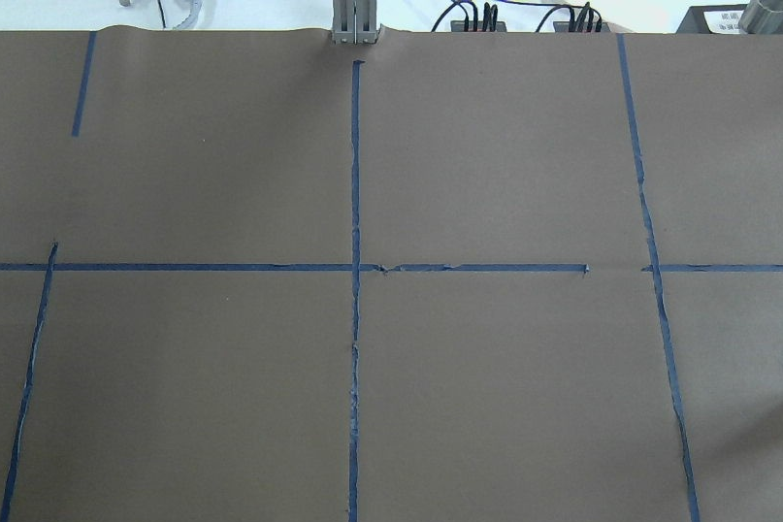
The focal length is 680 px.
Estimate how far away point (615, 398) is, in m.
0.836
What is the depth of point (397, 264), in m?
0.896
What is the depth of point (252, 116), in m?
0.984
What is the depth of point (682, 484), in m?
0.796
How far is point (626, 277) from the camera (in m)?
0.895
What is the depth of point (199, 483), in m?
0.797
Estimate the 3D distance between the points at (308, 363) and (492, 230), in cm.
31.1
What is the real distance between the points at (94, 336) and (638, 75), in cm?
86.2
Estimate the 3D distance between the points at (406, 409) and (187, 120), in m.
0.529
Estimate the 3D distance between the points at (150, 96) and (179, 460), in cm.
54.2
